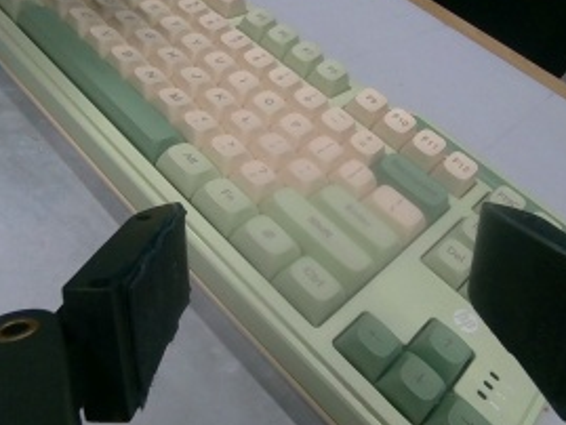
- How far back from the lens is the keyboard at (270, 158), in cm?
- 20.0 centimeters.
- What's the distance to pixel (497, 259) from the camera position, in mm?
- 92 millimeters.
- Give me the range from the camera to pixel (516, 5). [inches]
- 61.8 inches.
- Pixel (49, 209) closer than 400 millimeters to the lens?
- Yes.
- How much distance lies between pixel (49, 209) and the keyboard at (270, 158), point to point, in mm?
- 93 millimeters.
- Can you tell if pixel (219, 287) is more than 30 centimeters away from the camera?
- No.
